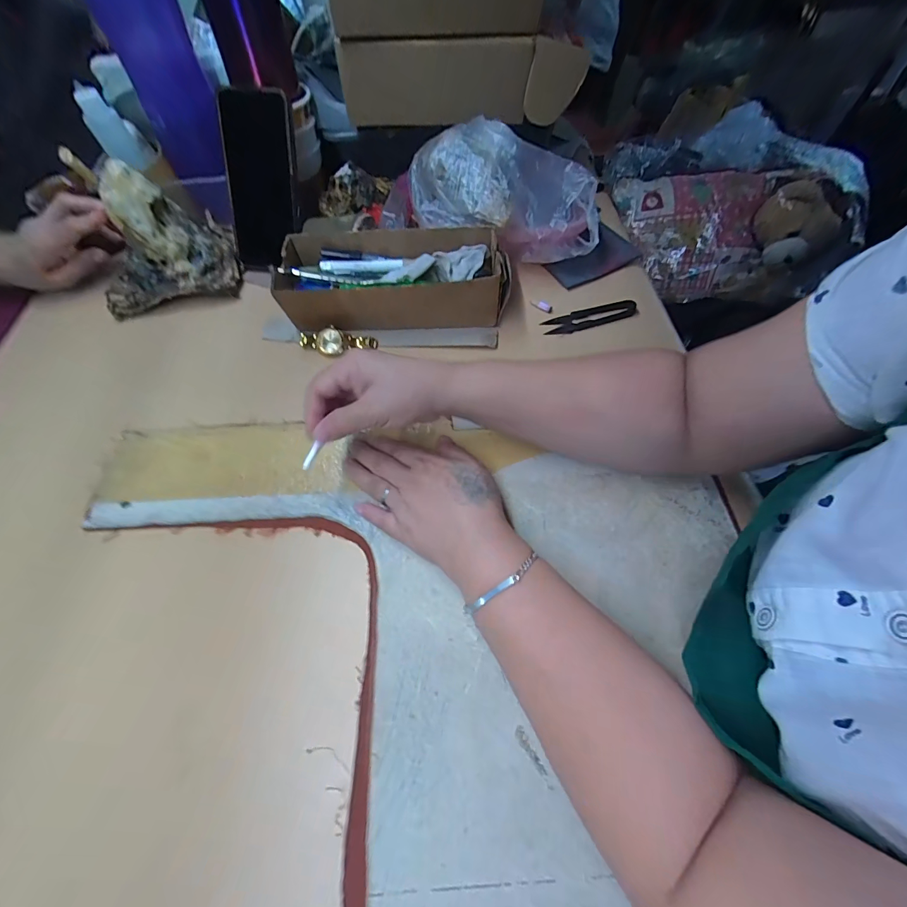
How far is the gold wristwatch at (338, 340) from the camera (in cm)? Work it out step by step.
Edge pixels: (303, 348), (370, 335)
Real span ≈ 7.1 cm
Span in pixels = √((370 - 303)² + (348 - 335)²) = 68 px
Focal length ≈ 380 px
Distance from the camera = focal length × real span / span in pixels = 380 × 7.1 / 68 = 39.7 cm
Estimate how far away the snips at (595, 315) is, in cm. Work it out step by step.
Edge pixels: (546, 330), (636, 307)
Real span ≈ 10.0 cm
Span in pixels = √((636 - 546)² + (330 - 307)²) = 93 px
Distance from the camera = focal length × real span / span in pixels = 380 × 10.0 / 93 = 40.9 cm
